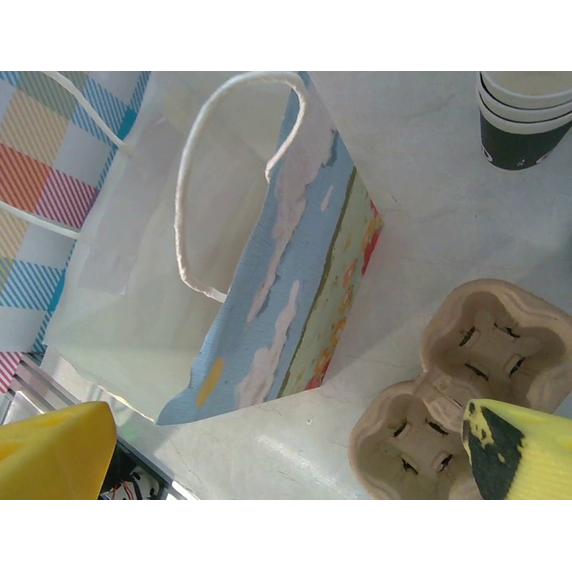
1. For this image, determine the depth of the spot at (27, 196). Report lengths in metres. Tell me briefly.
About 0.595 m.
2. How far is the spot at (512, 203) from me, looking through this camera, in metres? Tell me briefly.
0.363 m from the camera.
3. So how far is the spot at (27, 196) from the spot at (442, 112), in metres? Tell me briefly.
Roughly 0.654 m.
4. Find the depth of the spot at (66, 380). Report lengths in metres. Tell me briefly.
Somewhere near 0.610 m.
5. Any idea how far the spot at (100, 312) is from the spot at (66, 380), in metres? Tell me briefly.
Close to 0.455 m.
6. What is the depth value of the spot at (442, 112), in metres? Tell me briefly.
Depth: 0.410 m.
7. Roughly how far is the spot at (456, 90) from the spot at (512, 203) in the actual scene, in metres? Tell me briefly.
About 0.155 m apart.
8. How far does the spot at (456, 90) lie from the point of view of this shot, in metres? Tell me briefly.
The spot at (456, 90) sits about 0.407 m away.
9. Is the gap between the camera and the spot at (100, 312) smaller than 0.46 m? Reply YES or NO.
YES
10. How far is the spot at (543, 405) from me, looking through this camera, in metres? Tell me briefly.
0.260 m from the camera.
